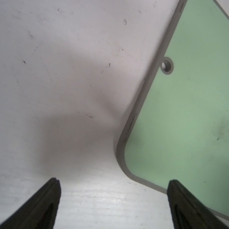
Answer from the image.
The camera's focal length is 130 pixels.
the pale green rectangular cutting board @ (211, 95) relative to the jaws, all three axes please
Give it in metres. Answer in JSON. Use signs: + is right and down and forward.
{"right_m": 0.127, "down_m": -0.031, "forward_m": 0.099}

